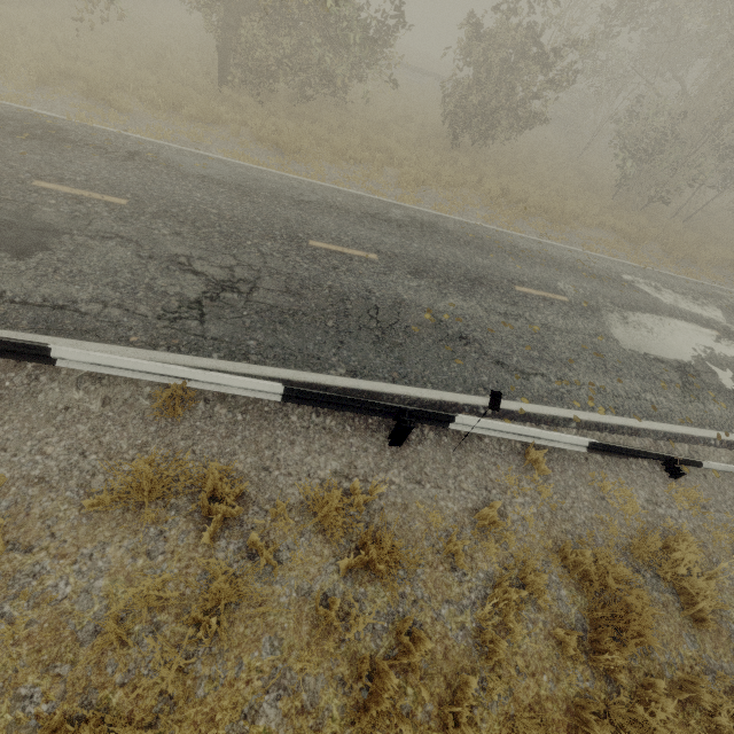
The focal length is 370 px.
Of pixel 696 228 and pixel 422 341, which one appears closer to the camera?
pixel 422 341

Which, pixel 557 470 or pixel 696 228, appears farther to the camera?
pixel 696 228

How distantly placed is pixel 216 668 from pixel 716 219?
31.0 m

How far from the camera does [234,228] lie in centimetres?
737

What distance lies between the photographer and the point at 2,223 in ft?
19.0

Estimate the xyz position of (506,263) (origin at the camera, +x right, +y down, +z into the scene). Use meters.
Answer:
(3.69, -2.75, 9.71)

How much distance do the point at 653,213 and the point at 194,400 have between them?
22211mm

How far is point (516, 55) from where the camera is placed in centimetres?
1488

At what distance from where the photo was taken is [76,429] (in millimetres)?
4227

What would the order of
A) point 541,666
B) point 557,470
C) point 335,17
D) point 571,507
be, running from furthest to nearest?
point 335,17, point 557,470, point 571,507, point 541,666

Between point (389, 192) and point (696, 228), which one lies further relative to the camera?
point (696, 228)

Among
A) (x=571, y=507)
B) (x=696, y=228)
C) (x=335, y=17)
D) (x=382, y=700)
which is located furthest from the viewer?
(x=696, y=228)

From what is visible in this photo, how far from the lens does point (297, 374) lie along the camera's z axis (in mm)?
5434

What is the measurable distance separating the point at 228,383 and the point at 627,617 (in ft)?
16.9

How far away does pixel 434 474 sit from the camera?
16.7ft

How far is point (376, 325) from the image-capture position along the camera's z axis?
21.6 ft

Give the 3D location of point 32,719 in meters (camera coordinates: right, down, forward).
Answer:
(-2.53, 2.67, 2.77)

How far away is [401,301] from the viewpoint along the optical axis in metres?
7.24

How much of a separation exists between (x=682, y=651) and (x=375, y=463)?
4.23 m

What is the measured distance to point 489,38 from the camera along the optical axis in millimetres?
14305

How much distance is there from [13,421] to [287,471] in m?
3.08

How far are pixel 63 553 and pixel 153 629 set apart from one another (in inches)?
44.3

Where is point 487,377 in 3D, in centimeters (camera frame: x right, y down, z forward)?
(214, 19, 648)
